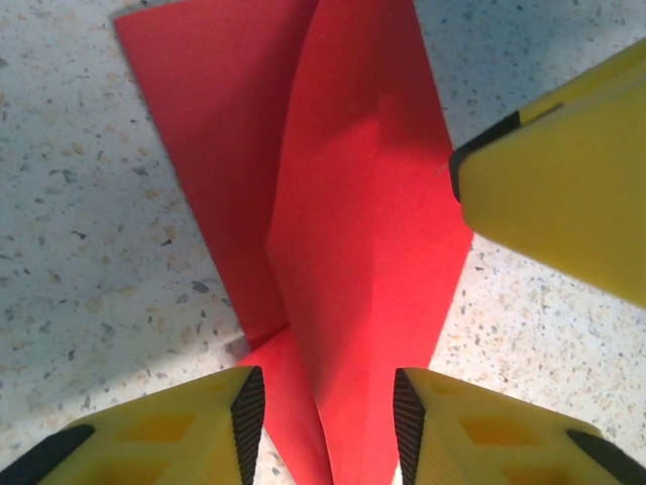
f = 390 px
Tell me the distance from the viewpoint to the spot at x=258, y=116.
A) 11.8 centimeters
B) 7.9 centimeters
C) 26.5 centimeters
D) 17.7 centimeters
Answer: A
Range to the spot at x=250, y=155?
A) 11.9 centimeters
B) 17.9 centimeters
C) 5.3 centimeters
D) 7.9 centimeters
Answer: A
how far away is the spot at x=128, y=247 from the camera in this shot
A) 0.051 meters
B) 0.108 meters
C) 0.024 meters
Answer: B
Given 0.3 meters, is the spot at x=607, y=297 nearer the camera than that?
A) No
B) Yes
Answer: B
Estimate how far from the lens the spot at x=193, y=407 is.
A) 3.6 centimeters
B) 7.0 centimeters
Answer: B
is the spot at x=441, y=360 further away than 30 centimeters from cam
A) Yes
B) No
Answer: B
